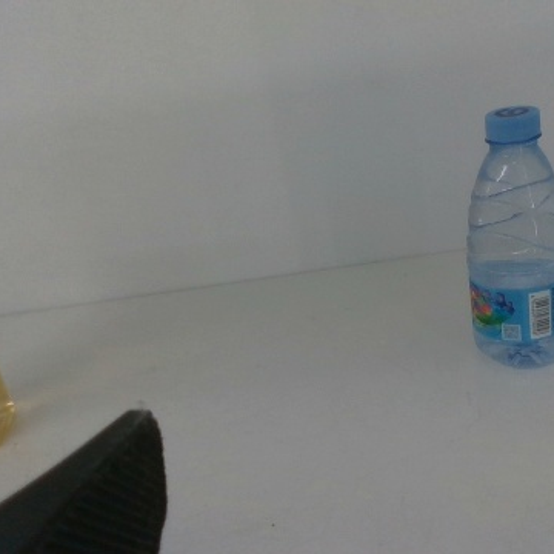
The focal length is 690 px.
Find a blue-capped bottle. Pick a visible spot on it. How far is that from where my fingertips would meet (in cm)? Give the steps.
Where the fingertips would meet: at (377, 461), depth: about 11.9 cm
Blue-capped bottle: at (517, 213), depth: about 40.7 cm
Forward = object depth - fingertip depth = 40.7 - 11.9 = 28.8 cm
Right of the fingertips: about 9.8 cm
Down from the fingertips: about -6.8 cm
Distance = sqrt(forward^2 + right^2 + down^2) = sqrt(28.8^2 + 9.8^2 + (-6.8)^2) = 31.2 cm
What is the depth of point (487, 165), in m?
0.408
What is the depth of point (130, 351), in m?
0.547
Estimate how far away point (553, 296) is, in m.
0.425
